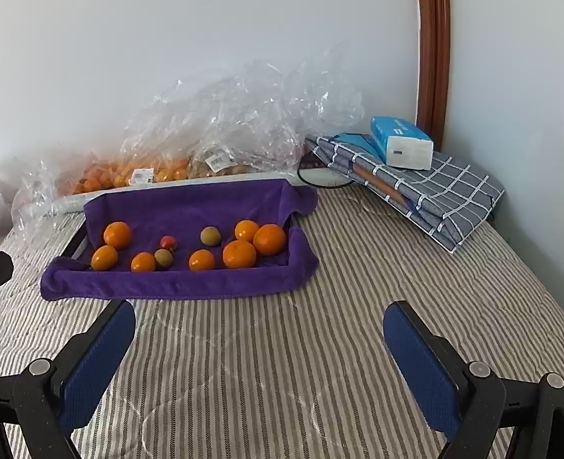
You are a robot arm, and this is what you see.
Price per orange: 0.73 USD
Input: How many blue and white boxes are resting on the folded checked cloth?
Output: There is one blue and white box on the folded checked cloth.
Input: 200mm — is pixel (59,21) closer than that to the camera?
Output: No.
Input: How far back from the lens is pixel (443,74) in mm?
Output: 567mm.
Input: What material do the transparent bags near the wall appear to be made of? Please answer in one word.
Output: Plastic
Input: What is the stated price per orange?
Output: The stated price per orange is 0.73 USD.
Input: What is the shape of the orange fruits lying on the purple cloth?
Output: The orange fruits are round.
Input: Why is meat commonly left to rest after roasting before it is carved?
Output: Resting allows the meat to retain more of its juices when it is carved.
